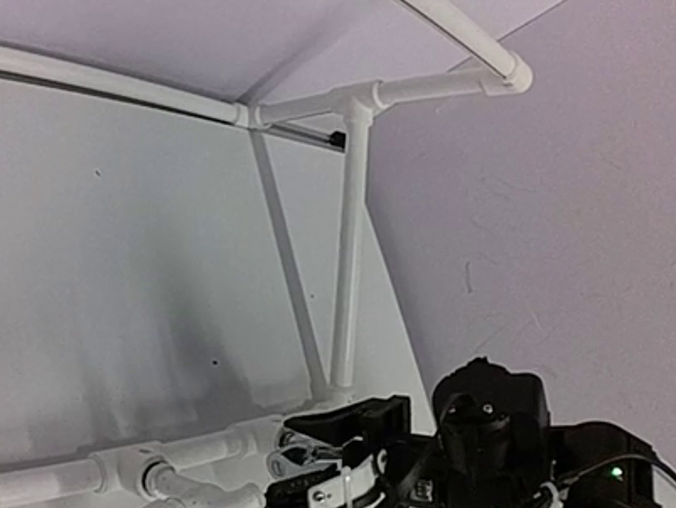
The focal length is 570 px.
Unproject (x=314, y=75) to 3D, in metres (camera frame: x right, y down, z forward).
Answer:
(-0.030, -0.241, 0.752)

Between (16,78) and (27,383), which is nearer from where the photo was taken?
(27,383)

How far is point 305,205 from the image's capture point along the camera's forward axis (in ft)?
2.56

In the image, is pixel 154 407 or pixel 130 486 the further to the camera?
pixel 154 407

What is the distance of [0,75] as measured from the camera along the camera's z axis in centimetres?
47.8

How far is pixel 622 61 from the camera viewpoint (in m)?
0.70

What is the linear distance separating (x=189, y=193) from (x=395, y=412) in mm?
339

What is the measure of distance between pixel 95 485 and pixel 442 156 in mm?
674

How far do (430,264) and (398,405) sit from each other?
0.45 m

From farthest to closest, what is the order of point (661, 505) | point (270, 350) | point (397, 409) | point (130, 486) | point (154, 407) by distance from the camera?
1. point (270, 350)
2. point (154, 407)
3. point (397, 409)
4. point (130, 486)
5. point (661, 505)

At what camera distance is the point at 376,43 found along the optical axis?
72.0 cm

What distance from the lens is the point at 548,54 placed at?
0.76 meters

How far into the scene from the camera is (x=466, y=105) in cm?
84.2

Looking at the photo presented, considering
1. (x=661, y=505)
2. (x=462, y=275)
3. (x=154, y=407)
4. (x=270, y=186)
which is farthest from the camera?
(x=462, y=275)

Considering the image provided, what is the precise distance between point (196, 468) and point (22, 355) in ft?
0.61

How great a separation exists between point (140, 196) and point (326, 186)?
0.33m

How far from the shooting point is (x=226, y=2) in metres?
0.56

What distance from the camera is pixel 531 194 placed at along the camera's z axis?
2.553ft

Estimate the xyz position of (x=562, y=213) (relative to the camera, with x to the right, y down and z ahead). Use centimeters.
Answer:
(30.9, -5.6, 75.2)

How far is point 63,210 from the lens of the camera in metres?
0.48

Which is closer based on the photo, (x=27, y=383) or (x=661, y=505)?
(x=661, y=505)

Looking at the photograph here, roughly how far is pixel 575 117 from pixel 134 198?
58.4 cm

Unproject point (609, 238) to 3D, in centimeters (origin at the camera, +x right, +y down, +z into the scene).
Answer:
(36.3, -2.2, 71.1)
